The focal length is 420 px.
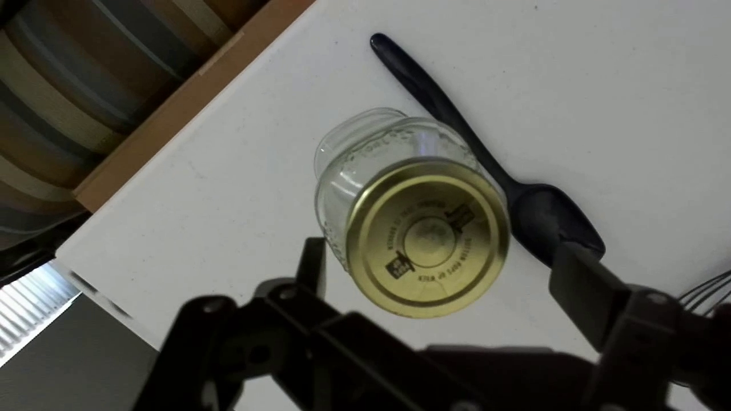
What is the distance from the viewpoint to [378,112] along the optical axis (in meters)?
0.310

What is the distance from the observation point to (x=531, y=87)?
1.065ft

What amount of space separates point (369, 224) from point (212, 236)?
21.5 centimetres

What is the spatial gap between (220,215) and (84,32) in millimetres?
172

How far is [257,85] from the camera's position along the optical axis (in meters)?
0.308

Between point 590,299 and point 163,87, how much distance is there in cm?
35.8

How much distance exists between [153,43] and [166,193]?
12.1cm

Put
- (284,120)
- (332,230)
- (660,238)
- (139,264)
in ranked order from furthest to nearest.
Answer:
(660,238)
(139,264)
(284,120)
(332,230)

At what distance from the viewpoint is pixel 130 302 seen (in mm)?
347

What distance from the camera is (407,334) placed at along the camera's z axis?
0.383 m

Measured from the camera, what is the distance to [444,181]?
6.26 inches

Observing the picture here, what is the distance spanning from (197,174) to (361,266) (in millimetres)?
207

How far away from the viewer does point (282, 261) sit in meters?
0.349

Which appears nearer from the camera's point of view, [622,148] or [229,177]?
[229,177]

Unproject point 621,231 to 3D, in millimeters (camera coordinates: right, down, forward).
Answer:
(226, 21, 371)

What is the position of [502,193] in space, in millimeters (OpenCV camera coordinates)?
(113, -12, 345)

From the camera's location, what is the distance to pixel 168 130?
33.6 centimetres

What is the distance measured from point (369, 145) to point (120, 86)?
25.7 cm

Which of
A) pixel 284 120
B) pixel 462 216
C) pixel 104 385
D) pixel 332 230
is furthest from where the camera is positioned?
pixel 104 385

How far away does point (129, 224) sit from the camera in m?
0.329

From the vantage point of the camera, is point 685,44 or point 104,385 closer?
point 685,44

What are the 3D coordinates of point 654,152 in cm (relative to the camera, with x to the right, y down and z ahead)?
(24.2, -4.6, 35.2)

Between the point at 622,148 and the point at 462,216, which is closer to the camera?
the point at 462,216
